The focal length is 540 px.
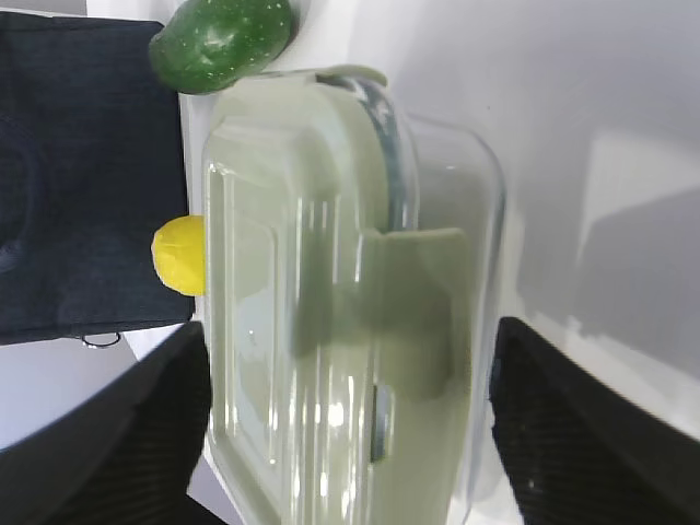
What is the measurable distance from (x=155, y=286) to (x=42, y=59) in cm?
17.8

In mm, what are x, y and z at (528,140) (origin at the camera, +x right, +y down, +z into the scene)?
(47, -28, 145)

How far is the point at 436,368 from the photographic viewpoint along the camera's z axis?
112mm

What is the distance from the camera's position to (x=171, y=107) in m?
0.415

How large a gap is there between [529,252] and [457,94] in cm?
5.4

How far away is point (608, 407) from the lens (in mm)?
82

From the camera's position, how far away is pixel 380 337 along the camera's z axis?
4.26 inches

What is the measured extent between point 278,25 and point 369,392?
0.597 feet

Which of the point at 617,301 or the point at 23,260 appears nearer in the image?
the point at 617,301

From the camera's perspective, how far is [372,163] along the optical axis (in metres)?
0.109

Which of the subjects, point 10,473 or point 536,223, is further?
point 536,223

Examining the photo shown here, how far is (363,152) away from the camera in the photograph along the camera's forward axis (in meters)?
0.109

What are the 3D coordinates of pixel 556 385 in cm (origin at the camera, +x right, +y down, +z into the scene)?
(3.3, 2.3, 8.9)

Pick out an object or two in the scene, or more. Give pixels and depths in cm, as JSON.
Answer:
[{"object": "lunch box", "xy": [328, 272], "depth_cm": 11.6}]

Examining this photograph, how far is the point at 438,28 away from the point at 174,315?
333mm

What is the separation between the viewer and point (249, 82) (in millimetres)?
155

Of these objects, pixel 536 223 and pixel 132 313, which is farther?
pixel 132 313

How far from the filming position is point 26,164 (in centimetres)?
34.5
